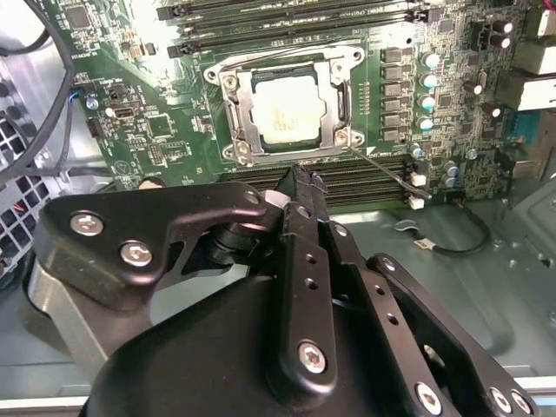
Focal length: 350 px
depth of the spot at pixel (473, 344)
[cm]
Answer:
About 9.2 cm.
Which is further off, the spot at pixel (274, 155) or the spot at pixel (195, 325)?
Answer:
The spot at pixel (274, 155).
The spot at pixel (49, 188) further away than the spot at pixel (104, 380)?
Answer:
Yes.
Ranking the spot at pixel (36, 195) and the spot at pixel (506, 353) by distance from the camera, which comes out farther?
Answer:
The spot at pixel (36, 195).
